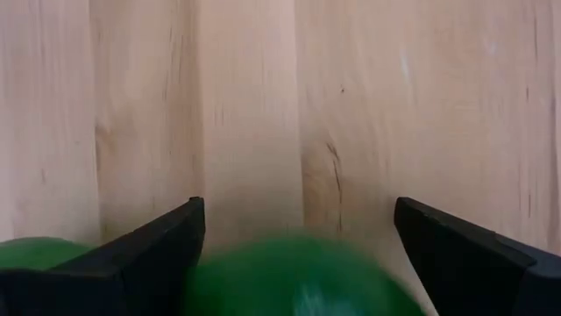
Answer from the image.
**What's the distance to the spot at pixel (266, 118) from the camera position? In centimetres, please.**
roughly 10.7 centimeters

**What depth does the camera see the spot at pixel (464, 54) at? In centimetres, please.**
roughly 9.7 centimeters

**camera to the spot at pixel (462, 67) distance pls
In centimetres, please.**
roughly 9.7 centimeters

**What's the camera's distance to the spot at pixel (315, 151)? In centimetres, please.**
roughly 10.5 centimeters

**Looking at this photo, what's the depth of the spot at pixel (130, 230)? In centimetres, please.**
roughly 11.7 centimeters

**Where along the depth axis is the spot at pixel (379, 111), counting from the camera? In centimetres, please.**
roughly 10.1 centimeters

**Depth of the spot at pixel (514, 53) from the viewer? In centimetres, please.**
roughly 9.4 centimeters

